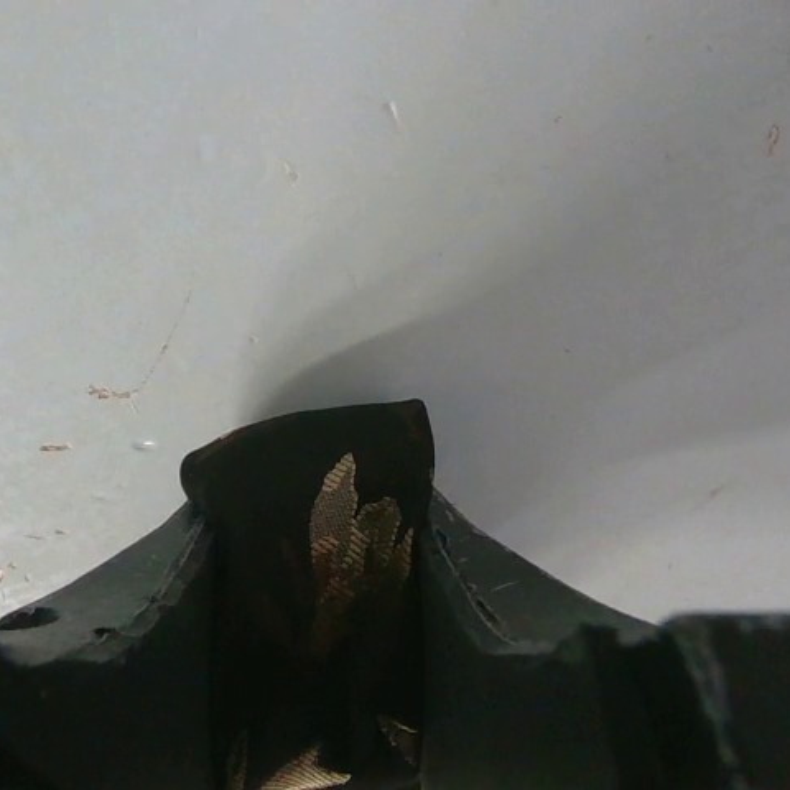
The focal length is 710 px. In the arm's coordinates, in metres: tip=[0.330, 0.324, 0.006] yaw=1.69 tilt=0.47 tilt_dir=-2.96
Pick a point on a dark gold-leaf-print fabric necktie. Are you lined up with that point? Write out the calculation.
Dark gold-leaf-print fabric necktie: at (310, 486)
Going straight down, the gripper lands at: (315, 481)
Offset right in the image ≈ 0.001 m
Offset up in the image ≈ 0.019 m
Image right, in the arm's axes = (cos(yaw), sin(yaw)) = (cos(1.69), sin(1.69)) = (-0.119, 0.993)
Image up, in the arm's axes = (-sin(yaw), cos(yaw)) = (-0.993, -0.119)
Move = offset right × image right + offset up × image up = 0.001 × (-0.119, 0.993) + 0.019 × (-0.993, -0.119) = (-0.019, -0.001) m
Target = tip + move = (0.330, 0.324) + (-0.019, -0.001) = (0.311, 0.323) m
Length of the move = √((-0.019)² + (-0.001)²) = 0.019 m
Lined up (within 0.02 m)? 0.019 < 0.02, so yes
